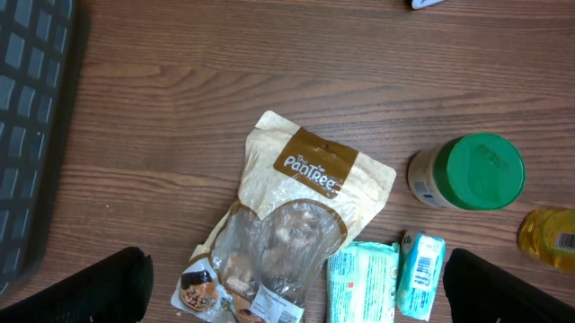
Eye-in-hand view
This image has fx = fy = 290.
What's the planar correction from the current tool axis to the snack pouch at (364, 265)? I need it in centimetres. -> Right by 7.6 centimetres / down by 14.6 centimetres
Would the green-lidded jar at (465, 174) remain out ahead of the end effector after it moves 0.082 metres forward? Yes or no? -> Yes
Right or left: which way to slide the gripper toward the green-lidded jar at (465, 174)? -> Right
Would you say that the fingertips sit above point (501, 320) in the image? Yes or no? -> Yes
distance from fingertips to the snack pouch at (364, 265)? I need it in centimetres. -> ~21.8 centimetres
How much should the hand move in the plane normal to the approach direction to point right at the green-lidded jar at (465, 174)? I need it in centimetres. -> Right by 14.8 centimetres / down by 4.3 centimetres
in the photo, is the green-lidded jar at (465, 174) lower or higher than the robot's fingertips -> Higher
